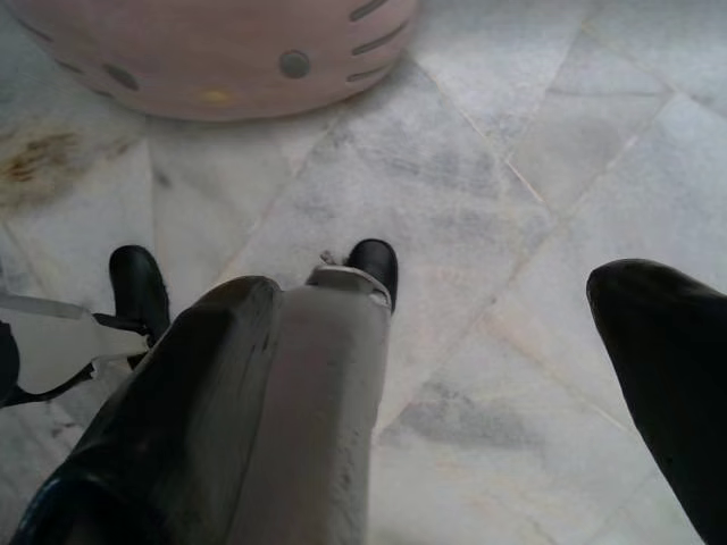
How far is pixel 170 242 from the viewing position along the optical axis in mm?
640

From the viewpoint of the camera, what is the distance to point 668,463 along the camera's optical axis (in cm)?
7.7

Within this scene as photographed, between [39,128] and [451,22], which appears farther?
[39,128]

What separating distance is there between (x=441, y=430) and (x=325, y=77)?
0.48 m

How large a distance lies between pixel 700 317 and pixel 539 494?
67.1 cm

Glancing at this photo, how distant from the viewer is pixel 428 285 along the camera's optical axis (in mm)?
613

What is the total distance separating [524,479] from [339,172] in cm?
49.6

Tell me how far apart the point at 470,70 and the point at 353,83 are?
0.16 m

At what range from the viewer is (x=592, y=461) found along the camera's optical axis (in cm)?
61.6

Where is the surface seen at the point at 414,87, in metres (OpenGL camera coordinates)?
(0.065, 0.222, -0.593)

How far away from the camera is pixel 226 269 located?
637 millimetres

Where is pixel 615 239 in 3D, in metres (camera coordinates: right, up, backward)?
(0.326, 0.026, -0.590)

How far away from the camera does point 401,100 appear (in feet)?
1.96

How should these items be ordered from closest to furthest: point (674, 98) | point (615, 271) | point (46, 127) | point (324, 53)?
point (615, 271), point (324, 53), point (674, 98), point (46, 127)

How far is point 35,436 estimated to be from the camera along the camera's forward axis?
68.5 cm

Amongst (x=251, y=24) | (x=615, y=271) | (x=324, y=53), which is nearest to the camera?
(x=615, y=271)

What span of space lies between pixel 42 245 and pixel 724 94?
94.8 centimetres

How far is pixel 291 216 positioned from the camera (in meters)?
0.62

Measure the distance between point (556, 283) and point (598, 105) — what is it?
233 millimetres

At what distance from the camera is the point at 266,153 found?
0.62 metres

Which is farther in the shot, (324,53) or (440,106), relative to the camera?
(440,106)

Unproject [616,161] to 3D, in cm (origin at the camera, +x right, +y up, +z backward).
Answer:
(32.4, 12.5, -58.5)

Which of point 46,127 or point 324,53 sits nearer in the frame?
point 324,53
